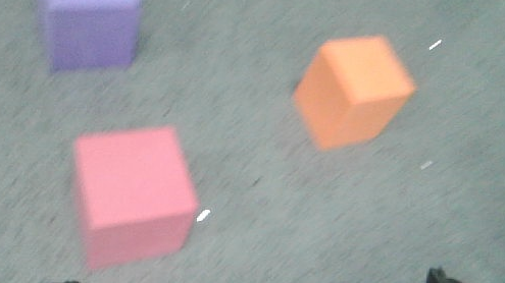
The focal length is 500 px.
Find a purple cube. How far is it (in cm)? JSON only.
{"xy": [90, 13], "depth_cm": 35.1}
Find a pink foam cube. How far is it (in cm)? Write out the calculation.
Location: (138, 200)
Endpoints: (123, 131), (147, 257)
Apparent size = √((147 - 123)² + (257 - 131)²) = 128 px
Real size ≈ 8.0 cm
Distance from the camera = focal length × real size / apparent size = 500 × 8.0 / 128 = 31.2 cm
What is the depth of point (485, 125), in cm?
49.8
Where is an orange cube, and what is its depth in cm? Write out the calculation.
Location: (355, 87)
Endpoints: (303, 119), (397, 59)
Apparent size = √((397 - 303)² + (119 - 59)²) = 112 px
Real size ≈ 9.0 cm
Distance from the camera = focal length × real size / apparent size = 500 × 9.0 / 112 = 40.2 cm
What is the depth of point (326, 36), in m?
0.502
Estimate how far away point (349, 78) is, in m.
0.383
